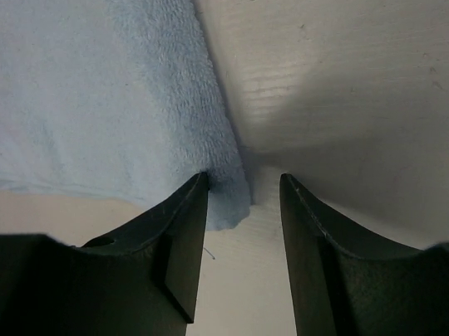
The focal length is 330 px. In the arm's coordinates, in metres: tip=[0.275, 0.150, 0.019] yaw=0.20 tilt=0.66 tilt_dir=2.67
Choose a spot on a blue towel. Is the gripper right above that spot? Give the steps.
Blue towel: at (98, 101)
Where the gripper would land: (255, 169)
Gap right in the image ≈ -0.098 m
Gap up in the image ≈ 0.020 m
Image right, in the arm's axes = (cos(yaw), sin(yaw)) = (cos(0.20), sin(0.20)) = (0.980, 0.199)
Image up, in the arm's axes = (-sin(yaw), cos(yaw)) = (-0.199, 0.980)
Move = gap right × image right + gap up × image up = -0.098 × (0.980, 0.199) + 0.020 × (-0.199, 0.980) = (-0.100, 0.000) m
Target = tip + move = (0.275, 0.150) + (-0.100, 0.000) = (0.175, 0.150) m
Length of the move = √((-0.100)² + 0.000²) = 0.100 m
Lined up (within 0.02 m)? 0.100 ≥ 0.02, so no
